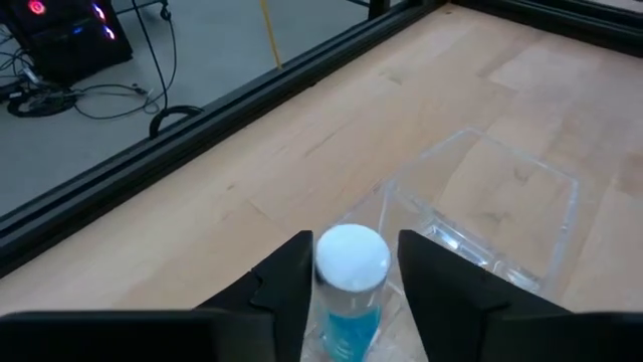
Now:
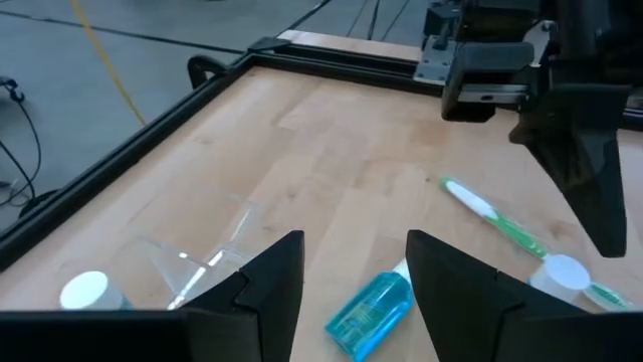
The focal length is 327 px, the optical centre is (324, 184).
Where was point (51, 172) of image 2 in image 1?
[182, 89]
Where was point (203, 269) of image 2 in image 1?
hidden
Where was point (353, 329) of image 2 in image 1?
out of view
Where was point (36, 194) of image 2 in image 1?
[168, 105]
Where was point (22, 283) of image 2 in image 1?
[187, 194]
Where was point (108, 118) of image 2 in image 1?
[235, 48]
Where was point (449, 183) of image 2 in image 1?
out of view
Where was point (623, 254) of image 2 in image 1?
out of view
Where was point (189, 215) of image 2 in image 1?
[379, 166]
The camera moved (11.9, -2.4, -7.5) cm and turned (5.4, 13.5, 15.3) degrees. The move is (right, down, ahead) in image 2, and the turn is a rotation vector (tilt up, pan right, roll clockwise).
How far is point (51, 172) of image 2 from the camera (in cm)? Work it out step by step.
Match in image 1: (182, 89)
Lens distortion: small
Without the rotation = (182, 89) rotated by (-5.4, -13.5, -15.3) degrees = (63, 166)
Parallax in x = 63 − 51 = 12 px
Pixels from centre = 63 − 324 = -261 px
Depth = (focal length × move right − pixels from centre × move ahead) / parallax = (327 × 11.9 − (-261) × (-7.5)) / 12 = (3891.3 − 1957.5) / 12 = 1933.8 / 12 = 161.2 cm
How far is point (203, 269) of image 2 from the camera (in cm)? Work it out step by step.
Match in image 1: hidden, so can't triangulate
Depth by eye ≈ 28.5 cm
